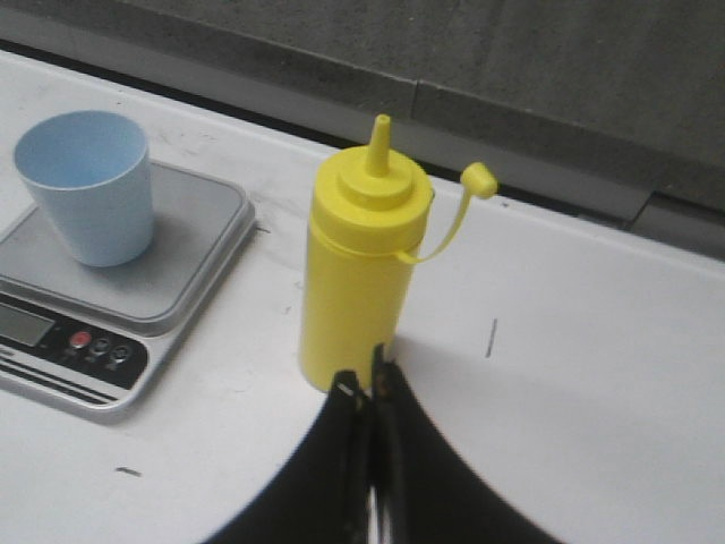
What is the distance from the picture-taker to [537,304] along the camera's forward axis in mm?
454

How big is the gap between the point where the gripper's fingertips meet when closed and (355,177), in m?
0.162

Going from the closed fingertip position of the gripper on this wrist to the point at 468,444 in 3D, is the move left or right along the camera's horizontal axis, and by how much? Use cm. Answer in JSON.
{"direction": "right", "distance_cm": 6.8}

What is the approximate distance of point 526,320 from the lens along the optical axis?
0.441 m

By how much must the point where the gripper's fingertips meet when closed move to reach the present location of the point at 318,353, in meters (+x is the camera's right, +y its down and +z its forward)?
(-0.027, 0.024, 0.215)

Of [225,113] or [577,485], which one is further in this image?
[225,113]

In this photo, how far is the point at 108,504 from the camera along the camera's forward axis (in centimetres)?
31.4

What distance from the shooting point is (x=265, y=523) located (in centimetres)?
6.4

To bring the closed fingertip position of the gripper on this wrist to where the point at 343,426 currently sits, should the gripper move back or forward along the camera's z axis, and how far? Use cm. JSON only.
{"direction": "back", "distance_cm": 2.9}

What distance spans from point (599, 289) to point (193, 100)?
43.5cm

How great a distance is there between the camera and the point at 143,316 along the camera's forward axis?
359mm

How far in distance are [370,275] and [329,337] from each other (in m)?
0.057

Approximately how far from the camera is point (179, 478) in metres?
0.328

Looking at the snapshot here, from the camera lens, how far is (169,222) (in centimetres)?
41.1

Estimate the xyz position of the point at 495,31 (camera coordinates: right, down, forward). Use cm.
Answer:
(13.5, -22.6, 55.7)

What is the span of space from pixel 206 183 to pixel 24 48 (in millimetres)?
335

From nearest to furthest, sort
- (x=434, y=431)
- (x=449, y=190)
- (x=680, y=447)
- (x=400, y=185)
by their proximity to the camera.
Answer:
(x=434, y=431), (x=400, y=185), (x=680, y=447), (x=449, y=190)

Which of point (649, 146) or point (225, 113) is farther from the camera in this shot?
point (225, 113)

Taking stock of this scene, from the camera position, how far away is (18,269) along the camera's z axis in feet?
1.222

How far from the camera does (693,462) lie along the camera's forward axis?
37.5 centimetres

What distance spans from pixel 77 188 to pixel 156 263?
0.091m

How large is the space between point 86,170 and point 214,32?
20.8 cm

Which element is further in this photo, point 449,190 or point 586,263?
point 449,190

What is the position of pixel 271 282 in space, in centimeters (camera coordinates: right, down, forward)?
(-6.8, 1.9, 43.4)

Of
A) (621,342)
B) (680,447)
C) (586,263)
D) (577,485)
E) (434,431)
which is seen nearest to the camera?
(434,431)

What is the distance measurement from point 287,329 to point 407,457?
1.093 feet

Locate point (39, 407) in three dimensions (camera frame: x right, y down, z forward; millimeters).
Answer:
(-197, 91, 346)
